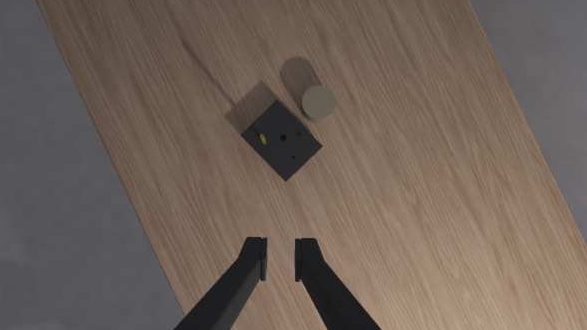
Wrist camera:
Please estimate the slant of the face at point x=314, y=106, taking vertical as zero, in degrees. 90
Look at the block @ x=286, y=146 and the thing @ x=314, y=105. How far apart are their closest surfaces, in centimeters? 1.3
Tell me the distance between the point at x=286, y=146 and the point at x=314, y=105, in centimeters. 6.2
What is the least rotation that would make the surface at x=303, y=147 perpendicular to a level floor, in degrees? 90
